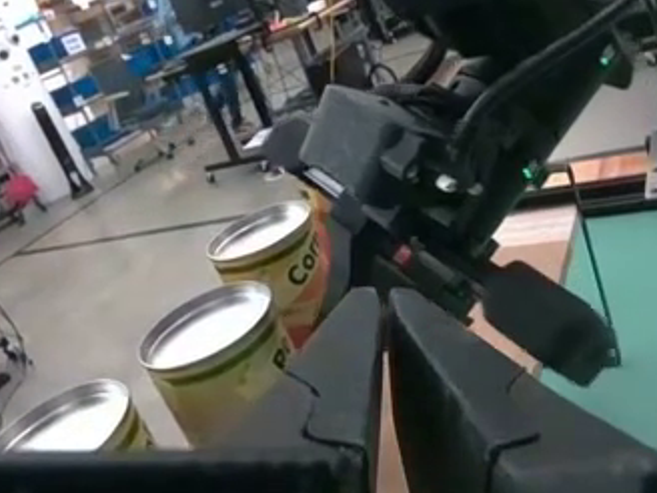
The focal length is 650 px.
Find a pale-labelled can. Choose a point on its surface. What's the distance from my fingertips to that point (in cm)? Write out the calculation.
Where the fingertips would meet: pixel (384, 316), depth ≈ 11.0 cm
Pale-labelled can: pixel (213, 349), depth ≈ 28.5 cm
Forward = object depth − fingertip depth = 28.5 − 11.0 = 17.5 cm
Right of the fingertips ≈ -5.9 cm
Down from the fingertips ≈ 4.5 cm
Distance = √(forward² + right² + down²) = √(17.5² + (-5.9)² + 4.5²) = 19.0 cm
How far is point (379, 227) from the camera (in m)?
0.291
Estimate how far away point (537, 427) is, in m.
0.061
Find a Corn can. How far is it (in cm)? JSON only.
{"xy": [85, 419], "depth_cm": 26.7}
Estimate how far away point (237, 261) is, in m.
0.366
